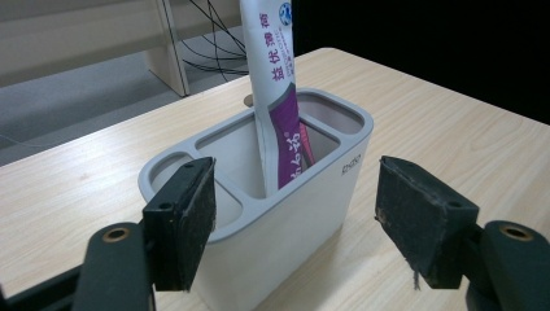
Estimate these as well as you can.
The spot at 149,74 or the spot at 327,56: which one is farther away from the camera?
the spot at 149,74
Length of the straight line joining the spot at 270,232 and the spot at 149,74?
214.1 cm
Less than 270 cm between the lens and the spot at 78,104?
yes
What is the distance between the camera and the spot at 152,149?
35.0 cm
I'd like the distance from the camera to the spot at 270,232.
15.2 cm
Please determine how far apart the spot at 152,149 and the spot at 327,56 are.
38.3 cm
